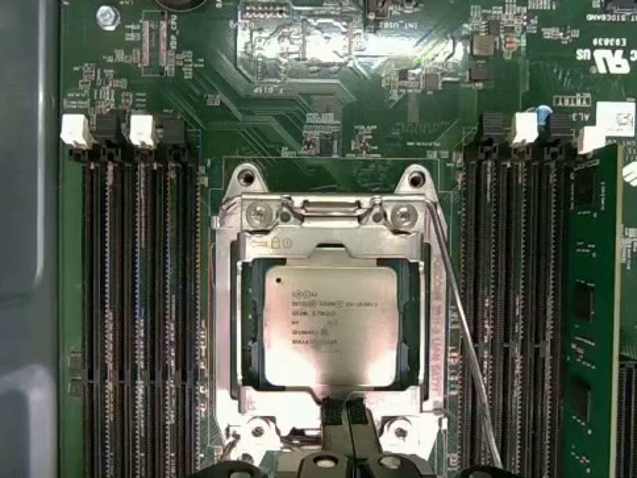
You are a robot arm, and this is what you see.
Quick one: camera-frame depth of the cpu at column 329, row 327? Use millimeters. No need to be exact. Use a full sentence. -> The distance between the lens and the cpu at column 329, row 327 is 168mm.
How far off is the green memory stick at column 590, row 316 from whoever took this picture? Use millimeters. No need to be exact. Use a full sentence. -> The range from the camera to the green memory stick at column 590, row 316 is 155mm.
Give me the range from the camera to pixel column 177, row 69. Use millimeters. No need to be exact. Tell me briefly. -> Pixel column 177, row 69 lies at roughly 175mm from the camera.
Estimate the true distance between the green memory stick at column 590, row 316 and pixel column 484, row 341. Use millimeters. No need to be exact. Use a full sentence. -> Measured point to point, the green memory stick at column 590, row 316 and pixel column 484, row 341 are 34mm apart.
